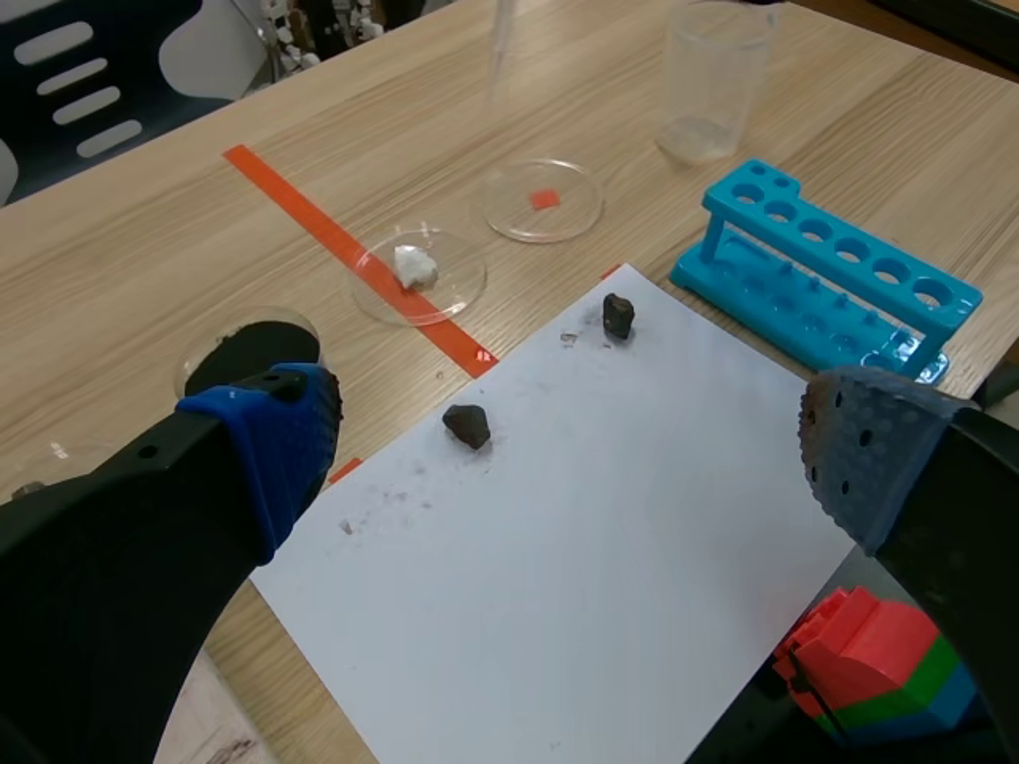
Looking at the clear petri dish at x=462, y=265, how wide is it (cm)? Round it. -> 9 cm
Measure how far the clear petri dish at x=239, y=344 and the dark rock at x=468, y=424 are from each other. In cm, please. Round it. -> I'd say 17 cm.
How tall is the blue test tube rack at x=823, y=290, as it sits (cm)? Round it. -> Its top is 7 cm up.
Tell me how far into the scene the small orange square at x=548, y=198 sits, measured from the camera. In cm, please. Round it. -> Looks like 47 cm.
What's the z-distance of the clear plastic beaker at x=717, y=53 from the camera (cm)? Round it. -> It's roughly 42 cm from the lens.
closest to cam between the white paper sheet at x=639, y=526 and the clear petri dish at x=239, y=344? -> The white paper sheet is nearer the lens.
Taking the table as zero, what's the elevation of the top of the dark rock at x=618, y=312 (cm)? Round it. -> Its top is 2 cm up.
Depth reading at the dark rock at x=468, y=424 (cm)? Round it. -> About 34 cm from the camera.
